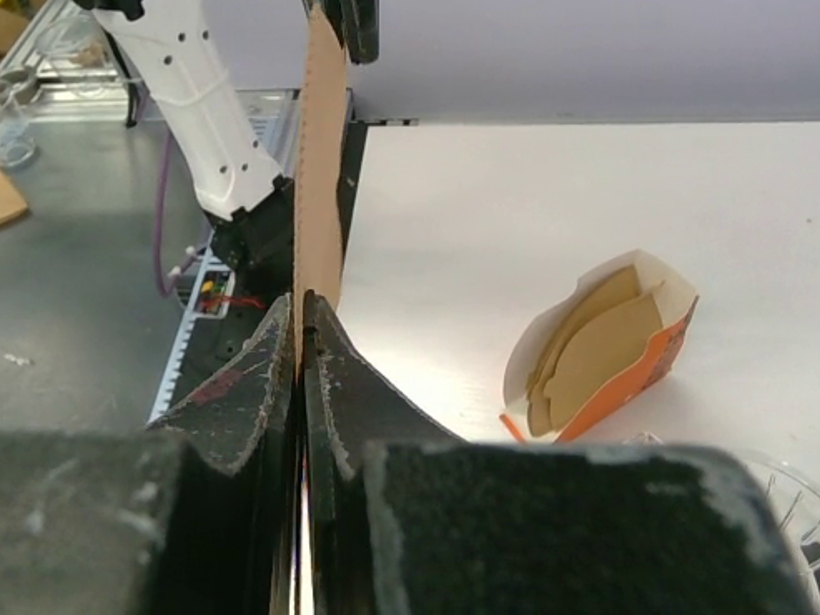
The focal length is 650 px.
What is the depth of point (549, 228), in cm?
67.8
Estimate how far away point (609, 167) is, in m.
0.717
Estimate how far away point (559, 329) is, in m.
0.511
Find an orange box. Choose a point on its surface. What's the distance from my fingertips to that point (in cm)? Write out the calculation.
Where the fingertips would meet: pixel (302, 310), depth ≈ 14.9 cm
Orange box: pixel (606, 344), depth ≈ 50.6 cm
Forward = object depth - fingertip depth = 50.6 - 14.9 = 35.7 cm
Right of the fingertips ≈ 22.8 cm
Down from the fingertips ≈ 7.6 cm
Distance = √(forward² + right² + down²) = √(35.7² + 22.8² + 7.6²) = 43.0 cm
